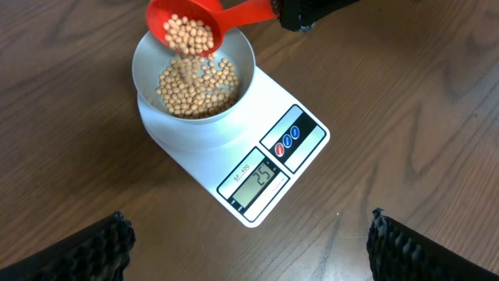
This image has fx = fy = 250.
<question>Sideways and up-down adjustment to point the claw at the bowl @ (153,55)? No need to be exact. Spell it out.</question>
<answer>ten centimetres left, four centimetres up</answer>
<question>how far from the red scoop are the gripper tips right now
No need to be exact. Spell it out.</question>
<answer>sixteen centimetres</answer>
<question>How far to go forward till I'm level with the bowl? No need to be exact. Spell it out.</question>
<answer>twenty-one centimetres</answer>
<question>What forward advance puts the fingertips level with the white scale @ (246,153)? No need to be exact. Spell it out.</question>
<answer>eighteen centimetres</answer>
